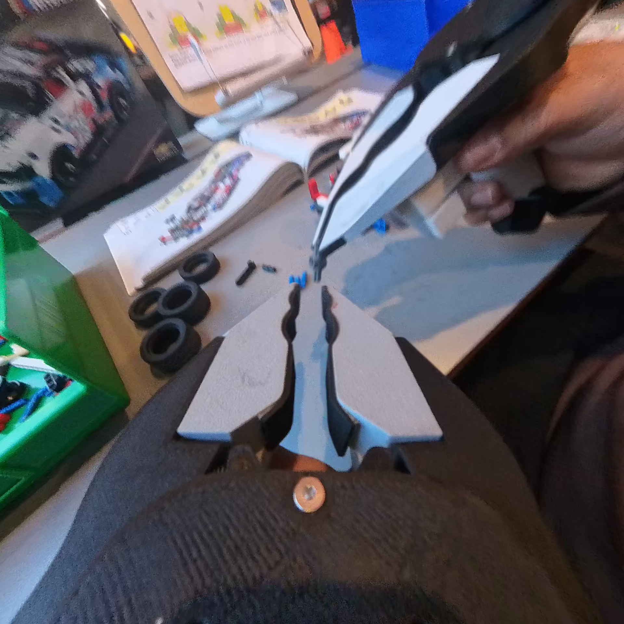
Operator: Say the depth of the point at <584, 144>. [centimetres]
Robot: Approx. 12.9 centimetres
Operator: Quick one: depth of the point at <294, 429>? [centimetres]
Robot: Approx. 17.3 centimetres
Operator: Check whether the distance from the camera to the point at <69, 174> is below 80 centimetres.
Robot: Yes
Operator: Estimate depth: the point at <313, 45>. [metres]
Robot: Approx. 0.530 metres
